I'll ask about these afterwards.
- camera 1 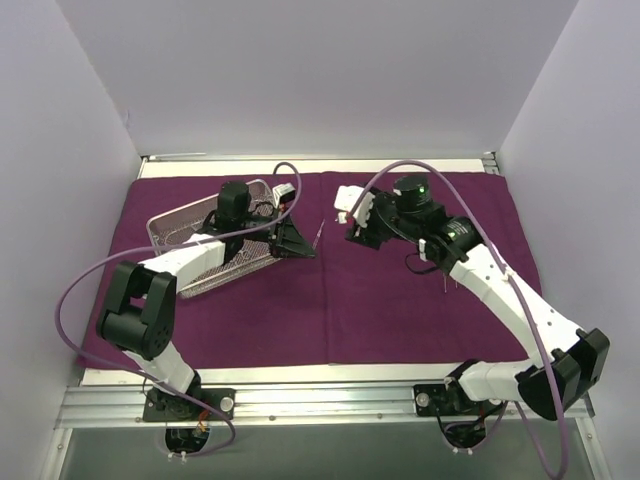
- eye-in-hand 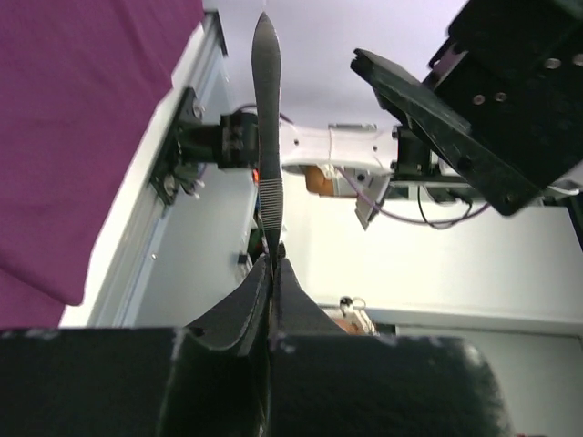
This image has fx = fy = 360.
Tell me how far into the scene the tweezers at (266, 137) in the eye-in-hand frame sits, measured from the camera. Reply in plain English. From where the picture was taken, the tweezers at (266, 137) in the eye-in-hand frame is about 11.8 centimeters away.
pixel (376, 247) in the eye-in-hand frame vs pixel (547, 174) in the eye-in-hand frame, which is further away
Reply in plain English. For pixel (376, 247) in the eye-in-hand frame versus pixel (547, 174) in the eye-in-hand frame, the deeper object is pixel (376, 247) in the eye-in-hand frame.
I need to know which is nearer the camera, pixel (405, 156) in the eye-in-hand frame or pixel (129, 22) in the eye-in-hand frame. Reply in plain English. Looking at pixel (405, 156) in the eye-in-hand frame and pixel (129, 22) in the eye-in-hand frame, the camera sits closer to pixel (129, 22) in the eye-in-hand frame.
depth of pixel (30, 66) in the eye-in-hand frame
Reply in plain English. From the look of it, pixel (30, 66) in the eye-in-hand frame is 27.8 centimeters from the camera.
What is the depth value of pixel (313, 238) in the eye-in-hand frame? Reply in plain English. The range from the camera to pixel (313, 238) in the eye-in-hand frame is 252.9 centimeters.
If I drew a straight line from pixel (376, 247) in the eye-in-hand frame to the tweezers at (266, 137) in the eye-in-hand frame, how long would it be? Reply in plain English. The estimated distance from the tweezers at (266, 137) in the eye-in-hand frame to pixel (376, 247) in the eye-in-hand frame is 248.2 centimeters.
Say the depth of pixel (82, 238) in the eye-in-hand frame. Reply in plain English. In camera coordinates, pixel (82, 238) in the eye-in-hand frame has a depth of 34.5 centimeters.
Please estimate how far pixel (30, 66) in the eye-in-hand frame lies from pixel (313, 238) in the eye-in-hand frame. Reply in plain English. The 3D distance between pixel (30, 66) in the eye-in-hand frame and pixel (313, 238) in the eye-in-hand frame comes to 229.4 centimeters.
